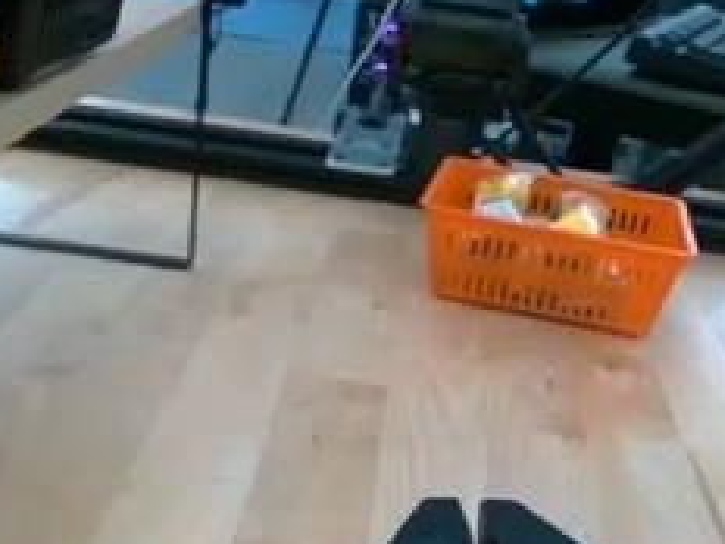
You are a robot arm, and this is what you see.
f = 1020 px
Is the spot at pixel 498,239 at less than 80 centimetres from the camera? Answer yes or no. yes
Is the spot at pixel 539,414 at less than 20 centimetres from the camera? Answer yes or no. no
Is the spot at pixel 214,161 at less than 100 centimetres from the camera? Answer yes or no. yes
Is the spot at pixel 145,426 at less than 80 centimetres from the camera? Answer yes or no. yes
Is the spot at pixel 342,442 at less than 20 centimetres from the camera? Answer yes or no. no
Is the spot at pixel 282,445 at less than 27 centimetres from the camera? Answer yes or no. no
